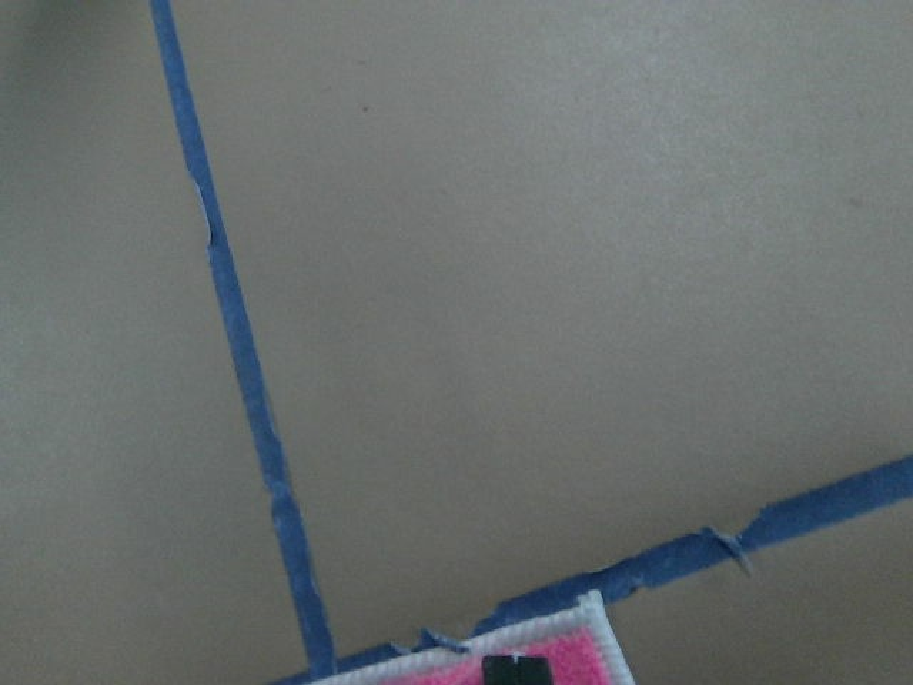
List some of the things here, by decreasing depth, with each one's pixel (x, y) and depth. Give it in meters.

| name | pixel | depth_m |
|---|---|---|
| blue tape | [288, 524] | 0.226 |
| blue tape | [428, 638] | 0.203 |
| pink and white cloth | [581, 647] | 0.187 |
| blue tape | [892, 483] | 0.179 |

